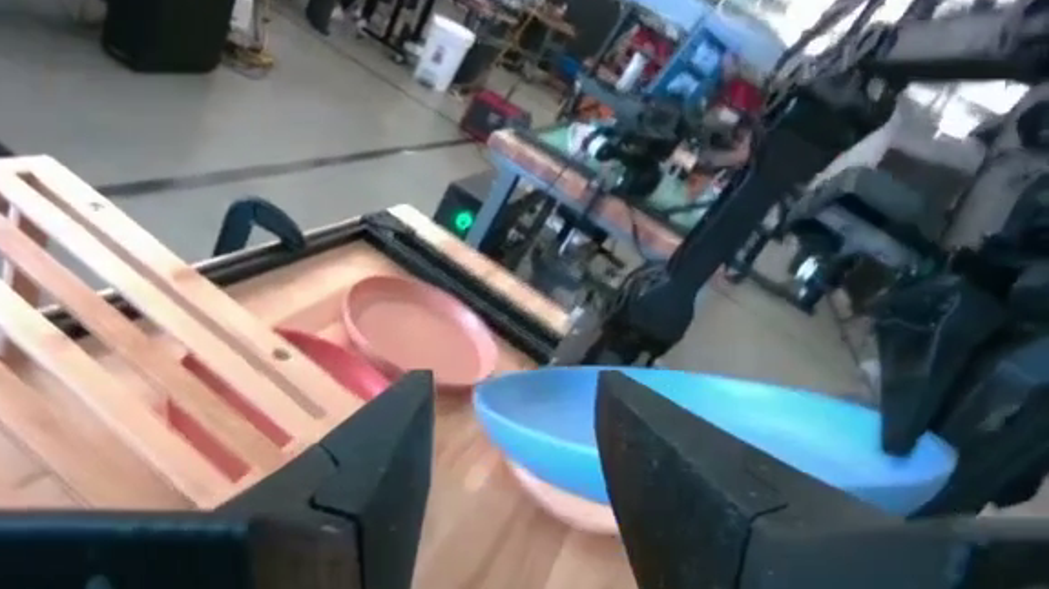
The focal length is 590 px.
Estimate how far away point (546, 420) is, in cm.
30.7
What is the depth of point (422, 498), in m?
0.093
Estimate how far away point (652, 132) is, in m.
1.767
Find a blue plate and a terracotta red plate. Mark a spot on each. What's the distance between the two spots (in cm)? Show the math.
Blue plate: pixel (812, 429), depth ~ 30.5 cm
Terracotta red plate: pixel (415, 329), depth ~ 70.4 cm
Difference in the image plane ~ 24.5 cm
Depth difference = 70.4 - 30.5 = 39.9 cm
Total distance = sqrt(difference in the image plane**2 + depth difference**2) = sqrt(24.5**2 + 39.9**2) = 46.8 cm
